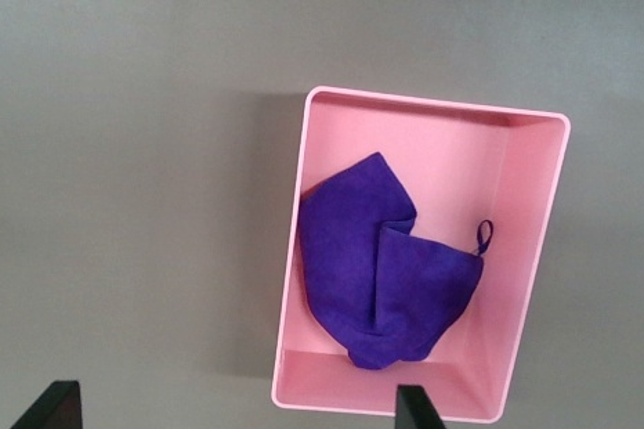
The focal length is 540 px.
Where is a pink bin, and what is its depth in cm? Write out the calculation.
Pixel: (471, 163)
Endpoints: (288, 245), (536, 274)
Apparent size = √((536 - 288)² + (274 - 245)²) = 250 px
Real size ≈ 25.4 cm
Distance = focal length × real size / apparent size = 540 × 25.4 / 250 = 54.9 cm
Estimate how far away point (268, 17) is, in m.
0.543
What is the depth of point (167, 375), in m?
0.638
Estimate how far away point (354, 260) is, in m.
0.580
